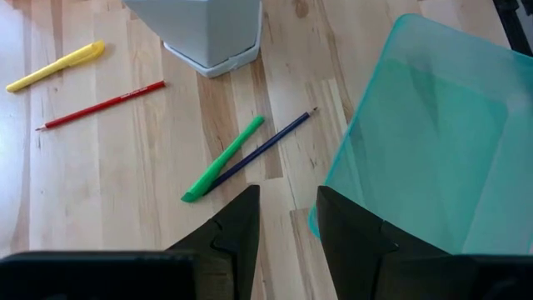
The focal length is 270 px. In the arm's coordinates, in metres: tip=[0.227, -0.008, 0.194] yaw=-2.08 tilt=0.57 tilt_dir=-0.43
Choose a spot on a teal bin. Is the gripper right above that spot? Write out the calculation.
Teal bin: at (431, 167)
Spot straight below the gripper: (287, 208)
Gap right in the picture ≈ 0.171 m
Gap up in the picture ≈ 0.047 m
Picture right, in the arm's axes = (cos(yaw), sin(yaw)) = (cos(-2.08), sin(-2.08)) = (-0.487, -0.873)
Picture up, in the arm's axes = (-sin(yaw), cos(yaw)) = (0.873, -0.487)
Move = gap right × picture right + gap up × picture up = 0.171 × (-0.487, -0.873) + 0.047 × (0.873, -0.487) = (-0.042, -0.172) m
New position = tip + move = (0.227, -0.008) + (-0.042, -0.172) = (0.185, -0.180) m
Length of the move = √((-0.042)² + (-0.172)²) = 0.177 m
Lined up (within 0.02 m)? 0.177 ≥ 0.02, so no
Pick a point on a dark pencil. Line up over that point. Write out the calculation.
Dark pencil: at (304, 117)
Spot straight below the gripper: (287, 208)
Gap right in the picture ≈ 0.022 m
Gap up in the picture ≈ 0.110 m
Picture right, in the arm's axes = (cos(yaw), sin(yaw)) = (cos(-2.08), sin(-2.08)) = (-0.487, -0.873)
Picture up, in the arm's axes = (-sin(yaw), cos(yaw)) = (0.873, -0.487)
Move = gap right × picture right + gap up × picture up = 0.022 × (-0.487, -0.873) + 0.110 × (0.873, -0.487) = (0.085, -0.073) m
New position = tip + move = (0.227, -0.008) + (0.085, -0.073) = (0.312, -0.081) m
Length of the move = √(0.085² + (-0.073)²) = 0.112 m
Lined up already (within 0.02 m)? 0.112 ≥ 0.02, so no
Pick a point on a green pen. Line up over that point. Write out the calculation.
Green pen: at (198, 188)
Spot straight below the gripper: (287, 208)
Gap right in the picture ≈ -0.103 m
Gap up in the picture ≈ 0.023 m
Picture right, in the arm's axes = (cos(yaw), sin(yaw)) = (cos(-2.08), sin(-2.08)) = (-0.487, -0.873)
Picture up, in the arm's axes = (-sin(yaw), cos(yaw)) = (0.873, -0.487)
Move = gap right × picture right + gap up × picture up = -0.103 × (-0.487, -0.873) + 0.023 × (0.873, -0.487) = (0.070, 0.079) m
New position = tip + move = (0.227, -0.008) + (0.070, 0.079) = (0.297, 0.071) m
Length of the move = √(0.070² + 0.079²) = 0.106 m
Lined up already (within 0.02 m)? 0.106 ≥ 0.02, so no
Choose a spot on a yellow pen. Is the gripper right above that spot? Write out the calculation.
Yellow pen: at (89, 52)
Spot straight below the gripper: (287, 208)
Gap right in the picture ≈ -0.262 m
Gap up in the picture ≈ 0.203 m
Picture right, in the arm's axes = (cos(yaw), sin(yaw)) = (cos(-2.08), sin(-2.08)) = (-0.487, -0.873)
Picture up, in the arm's axes = (-sin(yaw), cos(yaw)) = (0.873, -0.487)
Move = gap right × picture right + gap up × picture up = -0.262 × (-0.487, -0.873) + 0.203 × (0.873, -0.487) = (0.305, 0.130) m
New position = tip + move = (0.227, -0.008) + (0.305, 0.130) = (0.532, 0.122) m
Length of the move = √(0.305² + 0.130²) = 0.332 m
Lined up (within 0.02 m)? 0.332 ≥ 0.02, so no
